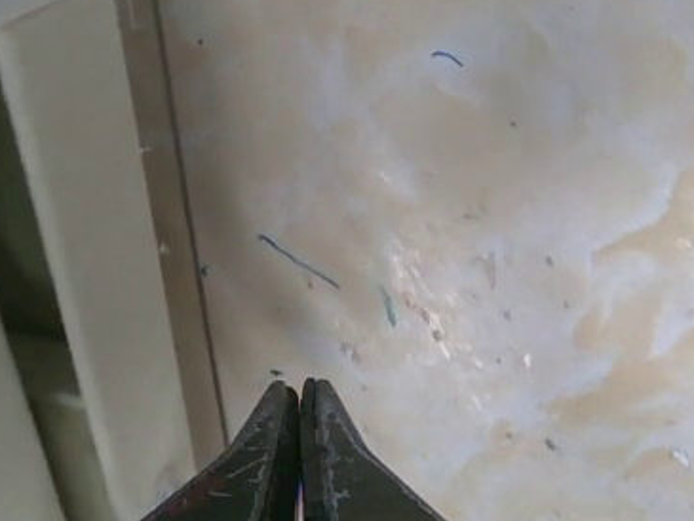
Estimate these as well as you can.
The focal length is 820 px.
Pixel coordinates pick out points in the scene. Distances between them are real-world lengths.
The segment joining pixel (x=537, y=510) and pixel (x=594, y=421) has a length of 36 millimetres.
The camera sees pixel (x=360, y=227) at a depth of 197 millimetres.
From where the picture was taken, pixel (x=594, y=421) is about 199 millimetres away.
